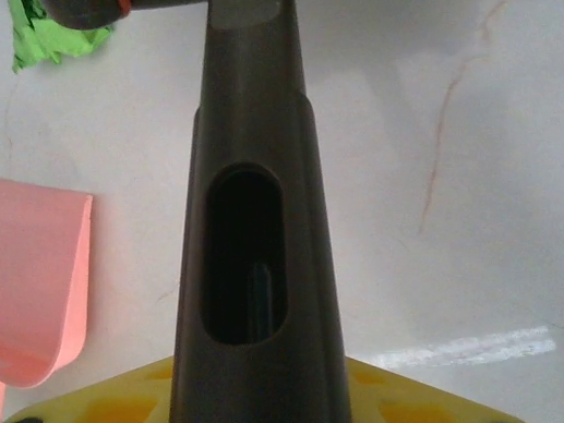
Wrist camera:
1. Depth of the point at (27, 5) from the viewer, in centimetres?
21.7
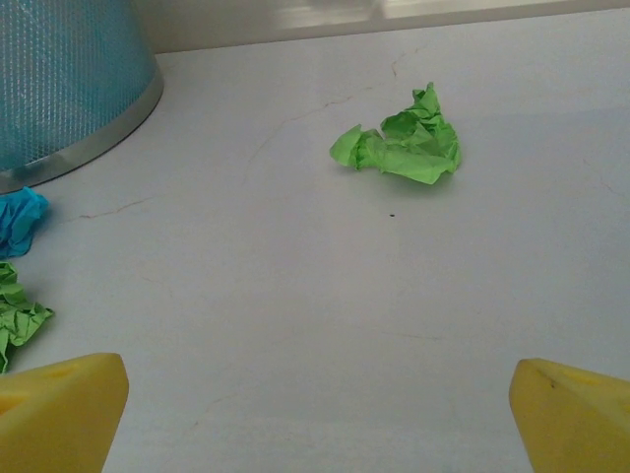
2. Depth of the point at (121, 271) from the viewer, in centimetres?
21.7
